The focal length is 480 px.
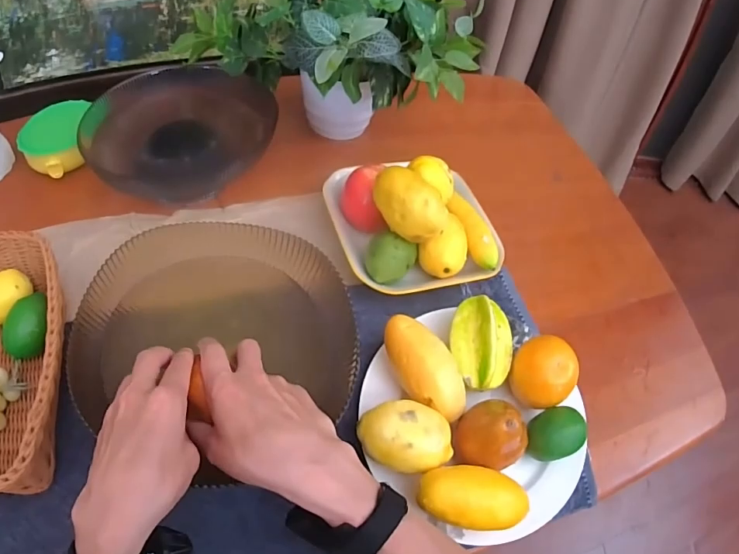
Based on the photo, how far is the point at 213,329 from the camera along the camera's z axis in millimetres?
438

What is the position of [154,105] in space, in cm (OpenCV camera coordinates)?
(-27.8, -23.3, 56.3)

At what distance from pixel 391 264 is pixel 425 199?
0.079 metres

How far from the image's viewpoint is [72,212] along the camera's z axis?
0.550m

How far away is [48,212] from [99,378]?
0.302 m

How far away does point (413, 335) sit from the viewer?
0.436m

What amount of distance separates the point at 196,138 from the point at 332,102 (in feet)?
0.715

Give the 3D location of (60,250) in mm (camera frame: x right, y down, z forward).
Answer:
(-371, -35, 493)

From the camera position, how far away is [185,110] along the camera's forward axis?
22.74 inches

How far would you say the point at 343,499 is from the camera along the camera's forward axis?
11.35 inches

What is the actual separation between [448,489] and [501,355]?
0.513ft

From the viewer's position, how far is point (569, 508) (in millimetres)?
434

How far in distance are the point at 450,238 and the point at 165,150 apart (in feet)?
1.168

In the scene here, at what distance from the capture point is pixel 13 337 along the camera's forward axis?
1.218ft

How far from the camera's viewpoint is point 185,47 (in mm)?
557

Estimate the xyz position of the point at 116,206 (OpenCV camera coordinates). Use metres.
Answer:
(-0.327, -0.095, 0.560)

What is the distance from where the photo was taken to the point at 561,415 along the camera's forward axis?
438 mm

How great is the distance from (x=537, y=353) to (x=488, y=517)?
174 mm
